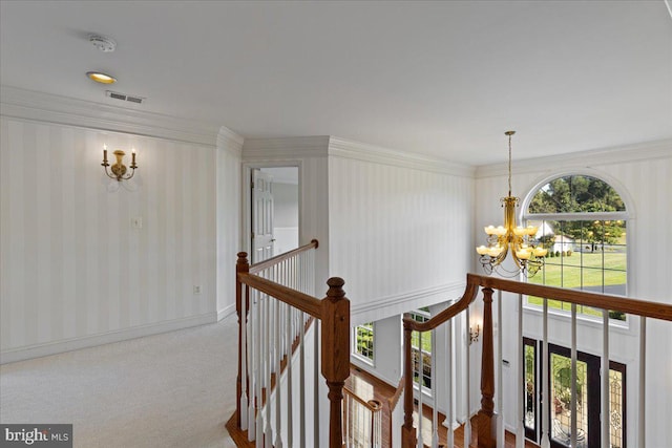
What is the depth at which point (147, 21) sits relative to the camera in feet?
5.83

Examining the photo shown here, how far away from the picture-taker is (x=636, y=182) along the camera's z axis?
4.57 meters

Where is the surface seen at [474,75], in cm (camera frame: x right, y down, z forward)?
(108, -116, 244)

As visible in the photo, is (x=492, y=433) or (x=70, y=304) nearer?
(x=492, y=433)

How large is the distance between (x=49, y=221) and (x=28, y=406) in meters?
1.53

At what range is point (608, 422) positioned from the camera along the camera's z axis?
1.19 meters

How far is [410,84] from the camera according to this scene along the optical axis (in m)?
2.61

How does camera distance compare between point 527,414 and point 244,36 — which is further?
point 527,414

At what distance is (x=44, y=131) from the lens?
279 cm

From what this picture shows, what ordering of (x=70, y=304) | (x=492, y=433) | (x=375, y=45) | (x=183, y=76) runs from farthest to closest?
(x=70, y=304)
(x=183, y=76)
(x=375, y=45)
(x=492, y=433)

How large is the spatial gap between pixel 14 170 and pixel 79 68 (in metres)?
1.15

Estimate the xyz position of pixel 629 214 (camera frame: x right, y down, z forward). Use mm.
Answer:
(4334, -140, 4625)

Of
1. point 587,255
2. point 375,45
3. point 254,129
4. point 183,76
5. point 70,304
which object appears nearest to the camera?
point 375,45

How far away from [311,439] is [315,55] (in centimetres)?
335

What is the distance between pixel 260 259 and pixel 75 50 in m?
3.05

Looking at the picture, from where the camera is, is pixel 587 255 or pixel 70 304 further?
pixel 587 255

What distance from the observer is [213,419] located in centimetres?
192

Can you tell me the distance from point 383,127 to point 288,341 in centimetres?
306

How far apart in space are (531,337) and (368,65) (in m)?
5.51

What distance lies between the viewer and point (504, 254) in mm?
3768

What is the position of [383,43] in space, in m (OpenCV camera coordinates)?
(0.31, -1.16, 2.01)

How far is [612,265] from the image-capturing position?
16.1ft

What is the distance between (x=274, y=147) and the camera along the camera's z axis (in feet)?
14.2
